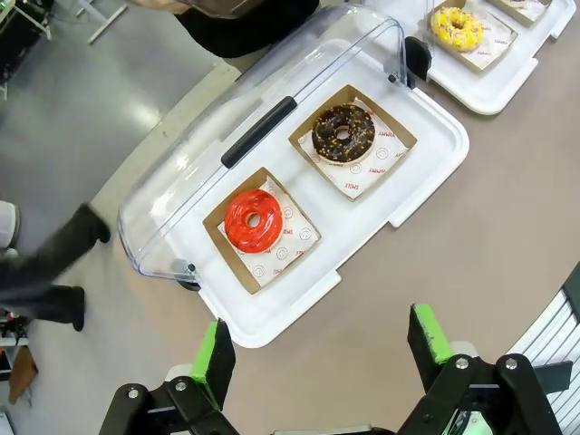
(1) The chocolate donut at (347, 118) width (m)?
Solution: 0.092 m
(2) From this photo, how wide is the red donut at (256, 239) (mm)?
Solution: 87 mm
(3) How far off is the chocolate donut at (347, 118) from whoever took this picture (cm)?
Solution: 46.0 cm
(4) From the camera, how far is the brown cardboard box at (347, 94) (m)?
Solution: 0.479 m
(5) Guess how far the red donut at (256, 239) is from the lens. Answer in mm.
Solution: 465 mm
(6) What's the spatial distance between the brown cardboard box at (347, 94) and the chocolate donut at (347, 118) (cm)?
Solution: 5.0 cm
